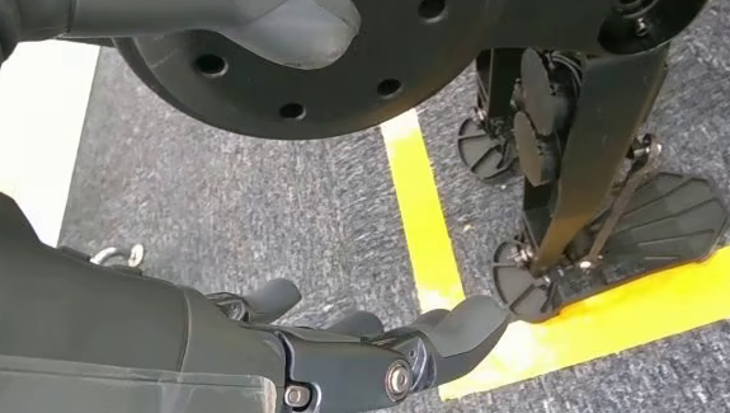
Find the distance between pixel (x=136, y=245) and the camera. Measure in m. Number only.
1.197
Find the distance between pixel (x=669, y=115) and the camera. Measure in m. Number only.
0.617
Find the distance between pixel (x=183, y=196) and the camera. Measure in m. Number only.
1.156
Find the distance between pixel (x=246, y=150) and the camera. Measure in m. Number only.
1.077
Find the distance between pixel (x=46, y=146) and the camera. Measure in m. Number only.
1.477
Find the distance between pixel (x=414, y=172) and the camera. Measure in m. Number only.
0.807
